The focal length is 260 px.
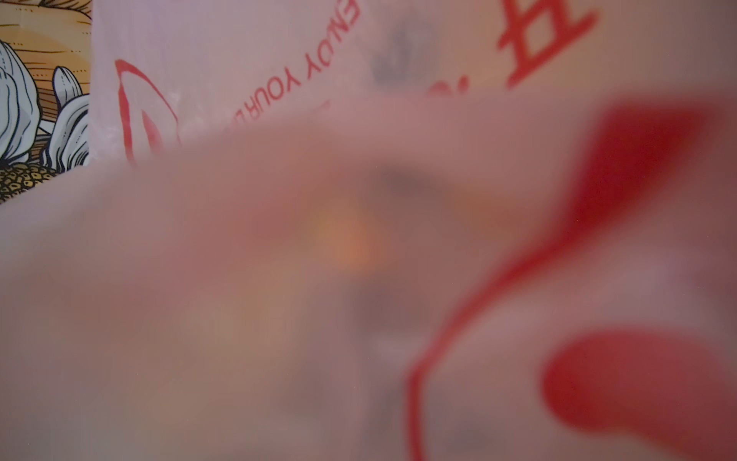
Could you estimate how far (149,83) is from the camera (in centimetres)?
12.8

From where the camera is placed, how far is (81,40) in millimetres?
306

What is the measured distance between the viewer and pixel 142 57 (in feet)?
0.408

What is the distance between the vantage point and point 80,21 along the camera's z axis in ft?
0.986
